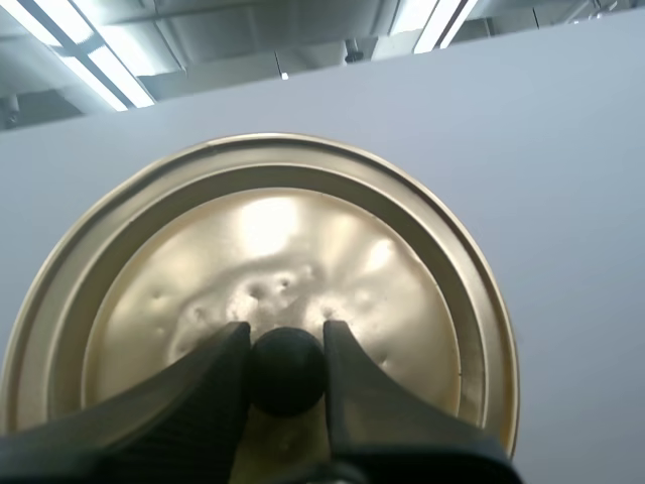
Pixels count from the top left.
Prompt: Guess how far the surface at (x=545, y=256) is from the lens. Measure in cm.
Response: Approximately 32.9 cm.

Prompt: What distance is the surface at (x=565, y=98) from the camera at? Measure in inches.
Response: Roughly 14.6 in from the viewpoint.

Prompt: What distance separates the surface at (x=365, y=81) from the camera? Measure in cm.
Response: I'd estimate 37.8 cm.

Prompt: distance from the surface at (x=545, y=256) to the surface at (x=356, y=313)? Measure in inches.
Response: My estimate is 10.0 in.

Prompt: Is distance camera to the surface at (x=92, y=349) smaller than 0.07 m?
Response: No.

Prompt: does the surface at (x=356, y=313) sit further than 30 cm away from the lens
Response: No.

